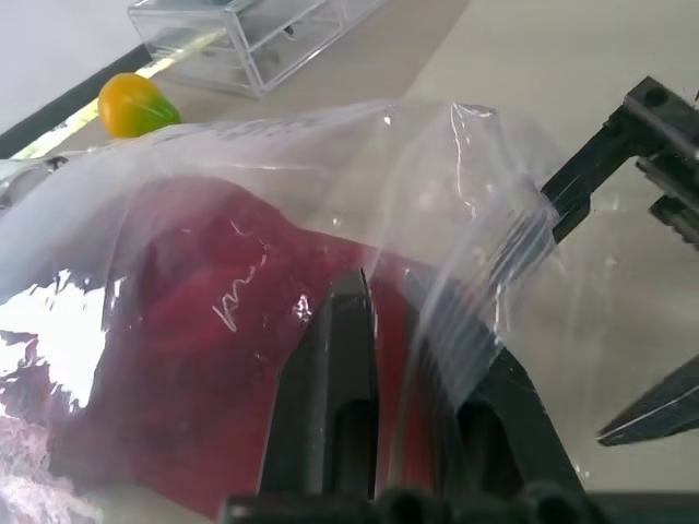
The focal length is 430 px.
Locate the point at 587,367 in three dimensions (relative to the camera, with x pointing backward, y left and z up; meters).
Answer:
(-0.176, -0.098, -0.043)

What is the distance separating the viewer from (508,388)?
0.216 feet

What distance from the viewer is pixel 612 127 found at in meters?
0.140

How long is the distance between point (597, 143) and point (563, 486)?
0.395 feet

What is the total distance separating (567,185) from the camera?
0.137 meters

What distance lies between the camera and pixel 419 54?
0.390 m

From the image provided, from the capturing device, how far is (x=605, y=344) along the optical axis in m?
0.181

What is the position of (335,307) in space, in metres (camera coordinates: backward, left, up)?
(-0.079, 0.002, -0.008)

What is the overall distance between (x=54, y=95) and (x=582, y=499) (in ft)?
1.990

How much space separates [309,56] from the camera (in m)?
0.456

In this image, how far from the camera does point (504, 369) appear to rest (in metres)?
0.069

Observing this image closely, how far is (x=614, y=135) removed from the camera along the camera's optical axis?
139mm

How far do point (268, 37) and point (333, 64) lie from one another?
76 millimetres

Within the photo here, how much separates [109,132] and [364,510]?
1.517 ft

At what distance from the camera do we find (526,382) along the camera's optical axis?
0.068m

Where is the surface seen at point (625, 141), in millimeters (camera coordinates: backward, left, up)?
(-138, -90, 40)
